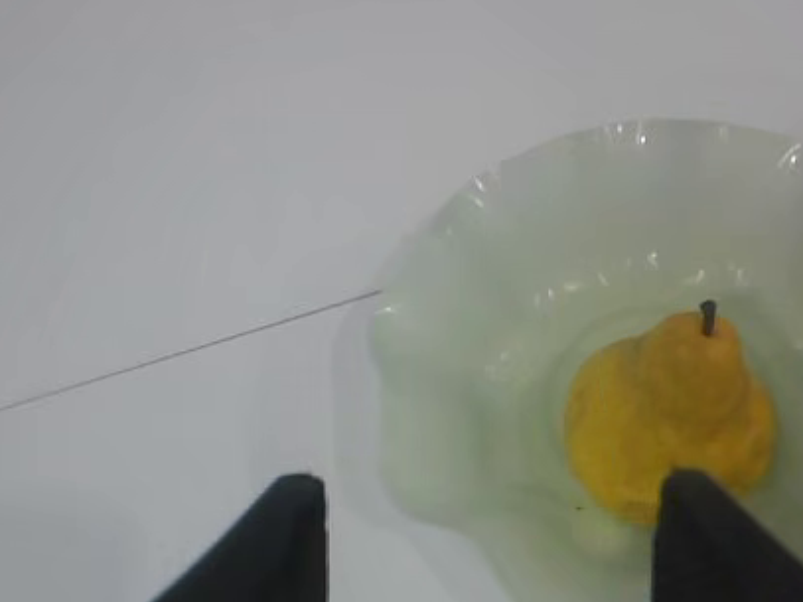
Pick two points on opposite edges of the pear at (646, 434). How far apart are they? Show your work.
Actual size ≈ 7.5 cm
Edges: (571, 470), (760, 381)
Size in the image = √((760 − 571)² + (470 − 381)²) = 209 px
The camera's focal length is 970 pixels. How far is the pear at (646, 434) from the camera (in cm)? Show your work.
Distance = focal length × actual size / size in the image = 970 × 7.5 / 209 = 34.8 cm
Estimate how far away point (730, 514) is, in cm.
10.5
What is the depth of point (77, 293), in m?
0.508
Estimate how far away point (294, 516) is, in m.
0.104
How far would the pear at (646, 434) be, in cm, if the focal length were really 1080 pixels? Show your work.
Distance = focal length × actual size / size in the image = 1080 × 7.5 / 209 = 38.8 cm
